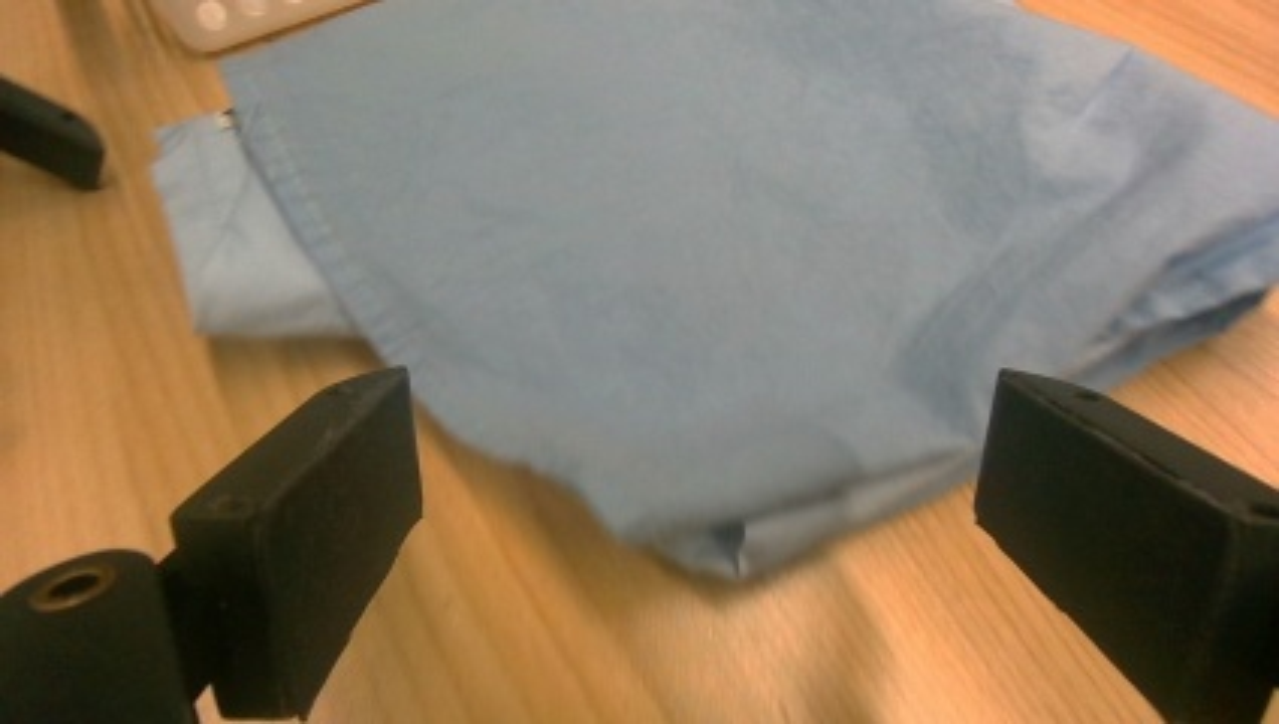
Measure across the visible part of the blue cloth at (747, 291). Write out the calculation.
Physical size ≈ 23.4 cm
Opposite edges: (188, 291), (1265, 291)
Apparent size = 1265 - 188 = 1077 px
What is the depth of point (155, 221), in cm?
19.4
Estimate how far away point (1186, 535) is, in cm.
6.3
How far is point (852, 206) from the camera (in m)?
0.168
